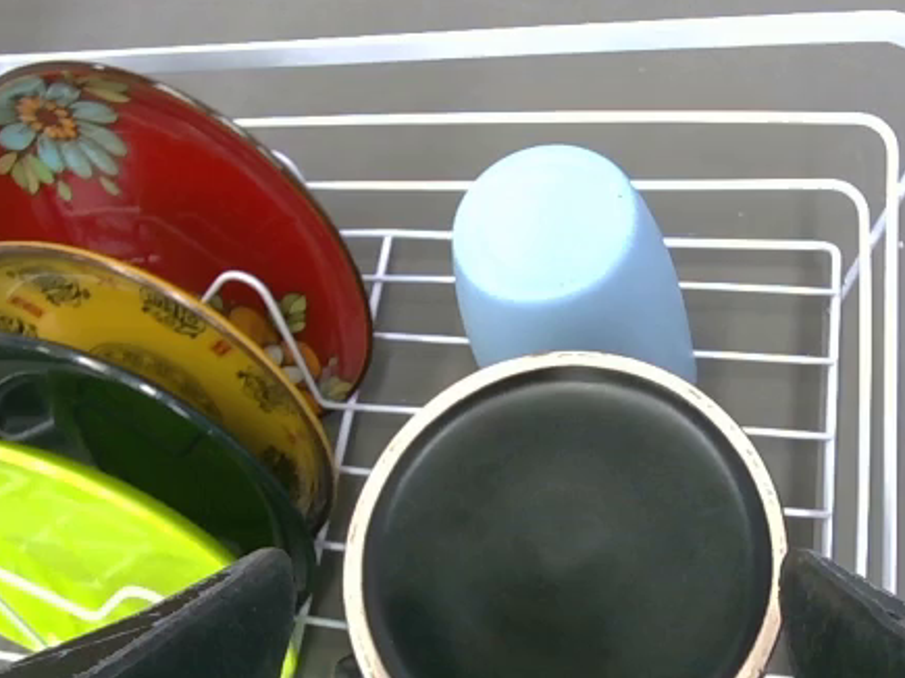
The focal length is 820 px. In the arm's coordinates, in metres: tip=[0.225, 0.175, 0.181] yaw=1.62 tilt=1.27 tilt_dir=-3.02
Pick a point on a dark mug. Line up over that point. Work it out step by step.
Dark mug: at (566, 566)
Spot straight below the gripper: (572, 607)
Gap right in the picture ≈ -0.002 m
Gap up in the picture ≈ 0.009 m
Picture right, in the arm's axes = (cos(yaw), sin(yaw)) = (cos(1.62), sin(1.62)) = (-0.049, 0.999)
Picture up, in the arm's axes = (-sin(yaw), cos(yaw)) = (-0.999, -0.049)
Move = gap right * picture right + gap up * picture up = -0.002 * (-0.049, 0.999) + 0.009 * (-0.999, -0.049) = (-0.009, -0.002) m
Target = tip + move = (0.225, 0.175) + (-0.009, -0.002) = (0.216, 0.173) m
Length of the move = sqrt((-0.009)^2 + (-0.002)^2) = 0.009 m
Lined up already (within 0.02 m)? 0.009 < 0.02, so yes
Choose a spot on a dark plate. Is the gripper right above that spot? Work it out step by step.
Dark plate: at (98, 441)
Spot straight below the gripper: (572, 607)
Gap right in the picture ≈ -0.163 m
Gap up in the picture ≈ 0.066 m
Picture right, in the arm's axes = (cos(yaw), sin(yaw)) = (cos(1.62), sin(1.62)) = (-0.049, 0.999)
Picture up, in the arm's axes = (-sin(yaw), cos(yaw)) = (-0.999, -0.049)
Move = gap right * picture right + gap up * picture up = -0.163 * (-0.049, 0.999) + 0.066 * (-0.999, -0.049) = (-0.058, -0.166) m
Target = tip + move = (0.225, 0.175) + (-0.058, -0.166) = (0.167, 0.009) m
Length of the move = sqrt((-0.058)^2 + (-0.166)^2) = 0.176 m
Lined up (within 0.02 m)? 0.176 >= 0.02, so no
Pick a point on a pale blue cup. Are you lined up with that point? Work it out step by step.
Pale blue cup: at (566, 252)
Spot straight below the gripper: (572, 607)
Gap right in the picture ≈ -0.001 m
Gap up in the picture ≈ 0.095 m
Picture right, in the arm's axes = (cos(yaw), sin(yaw)) = (cos(1.62), sin(1.62)) = (-0.049, 0.999)
Picture up, in the arm's axes = (-sin(yaw), cos(yaw)) = (-0.999, -0.049)
Move = gap right * picture right + gap up * picture up = -0.001 * (-0.049, 0.999) + 0.095 * (-0.999, -0.049) = (-0.095, -0.006) m
Target = tip + move = (0.225, 0.175) + (-0.095, -0.006) = (0.130, 0.169) m
Length of the move = sqrt((-0.095)^2 + (-0.006)^2) = 0.095 m
Lined up (within 0.02 m)? 0.095 >= 0.02, so no
